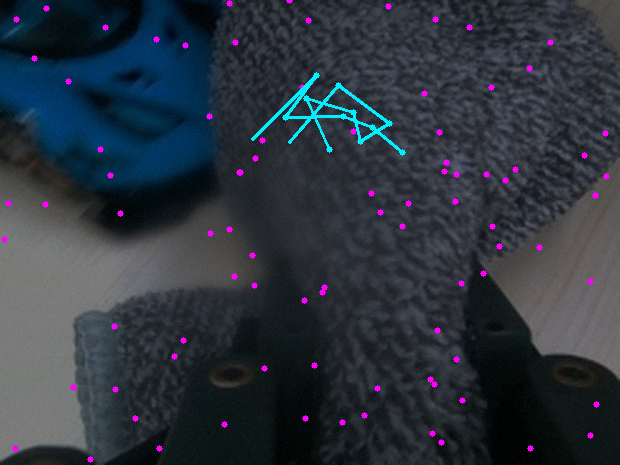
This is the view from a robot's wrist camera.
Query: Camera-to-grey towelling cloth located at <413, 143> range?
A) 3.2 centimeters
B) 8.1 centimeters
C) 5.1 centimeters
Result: B) 8.1 centimeters
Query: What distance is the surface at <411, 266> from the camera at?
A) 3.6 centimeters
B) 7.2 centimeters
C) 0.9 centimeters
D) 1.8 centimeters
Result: B) 7.2 centimeters
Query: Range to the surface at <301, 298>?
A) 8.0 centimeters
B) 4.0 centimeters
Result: A) 8.0 centimeters
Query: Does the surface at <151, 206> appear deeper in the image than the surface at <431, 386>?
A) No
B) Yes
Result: B) Yes
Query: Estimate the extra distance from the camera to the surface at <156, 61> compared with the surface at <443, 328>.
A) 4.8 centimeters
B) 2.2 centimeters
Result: A) 4.8 centimeters
